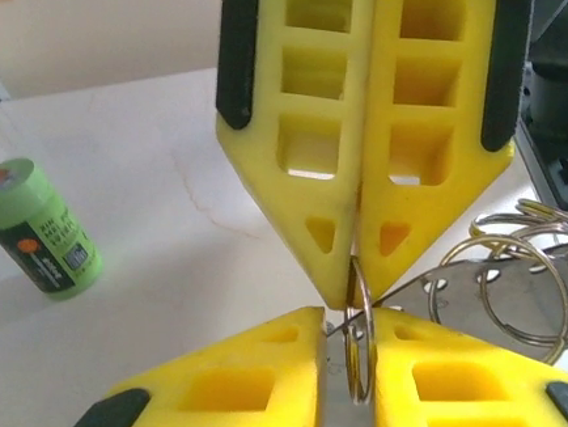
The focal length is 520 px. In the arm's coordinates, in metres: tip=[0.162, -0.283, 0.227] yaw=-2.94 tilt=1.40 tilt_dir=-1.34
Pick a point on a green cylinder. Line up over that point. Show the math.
Green cylinder: at (13, 198)
Spot straight below the gripper: (347, 333)
Gap right in the image ≈ -0.249 m
Gap up in the image ≈ 0.204 m
Image right, in the arm's axes = (cos(yaw), sin(yaw)) = (cos(-2.94), sin(-2.94)) = (-0.980, -0.200)
Image up, in the arm's axes = (-sin(yaw), cos(yaw)) = (0.200, -0.980)
Move = gap right * image right + gap up * image up = -0.249 * (-0.980, -0.200) + 0.204 * (0.200, -0.980) = (0.285, -0.150) m
New position = tip + move = (0.162, -0.283) + (0.285, -0.150) = (0.447, -0.433) m
Length of the move = sqrt(0.285^2 + (-0.150)^2) = 0.322 m
Already lined up (within 0.02 m)? 0.322 >= 0.02, so no
